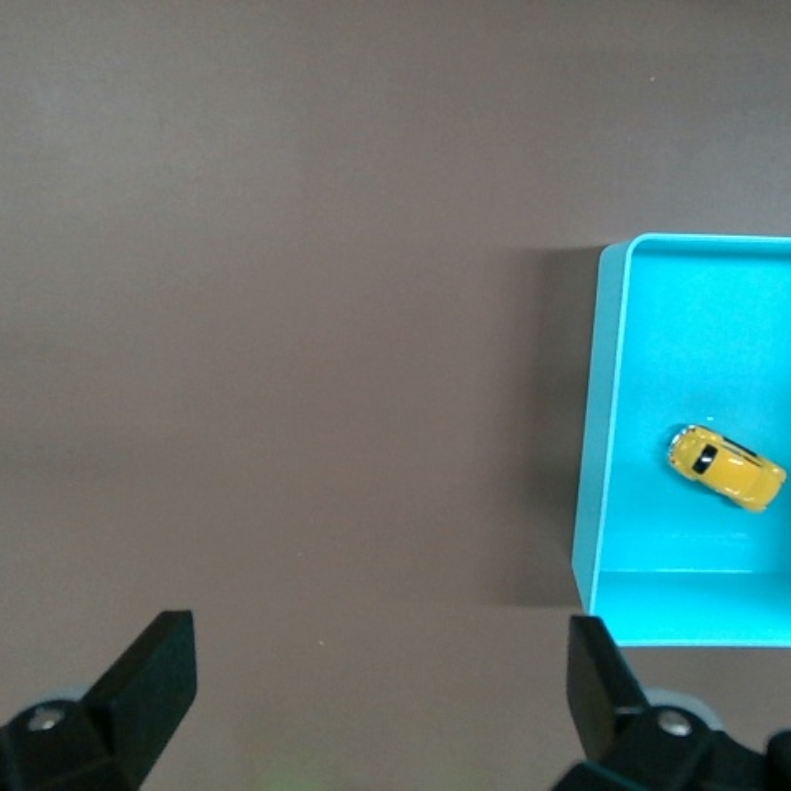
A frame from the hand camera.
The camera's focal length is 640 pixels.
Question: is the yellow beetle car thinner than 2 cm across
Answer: No.

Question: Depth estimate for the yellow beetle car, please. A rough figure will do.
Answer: 54 cm or so.

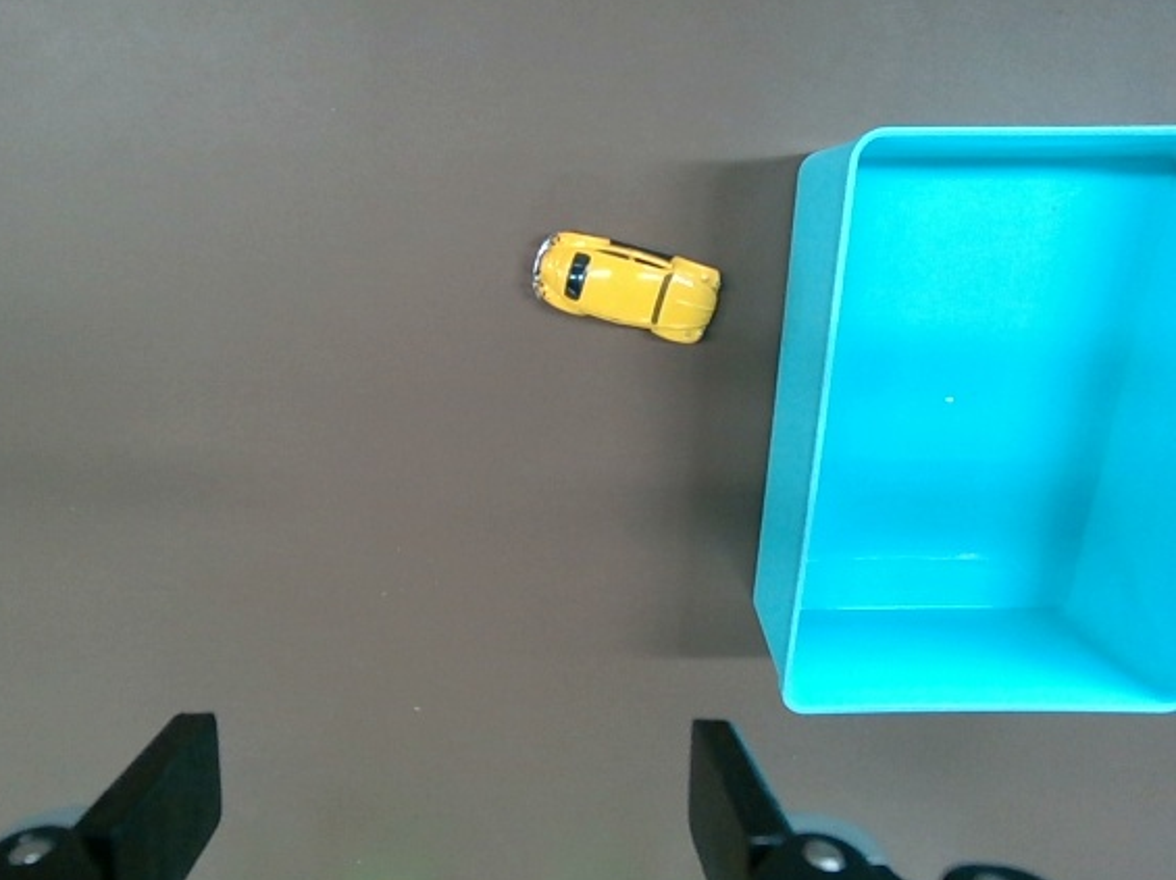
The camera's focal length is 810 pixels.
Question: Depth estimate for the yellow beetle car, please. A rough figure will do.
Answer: 45 cm or so.

